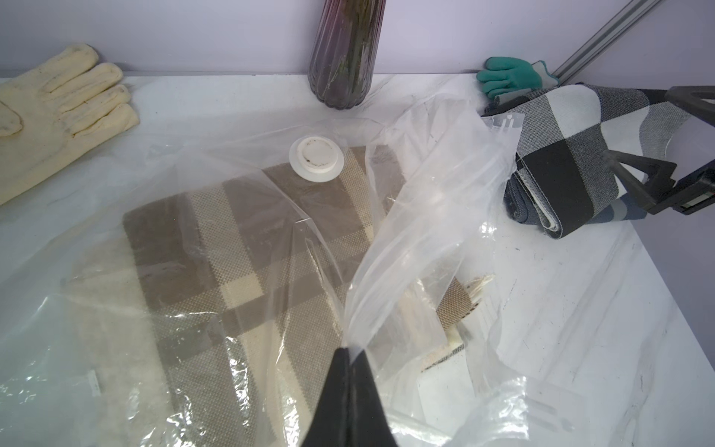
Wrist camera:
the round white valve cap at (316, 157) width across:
6.2 cm
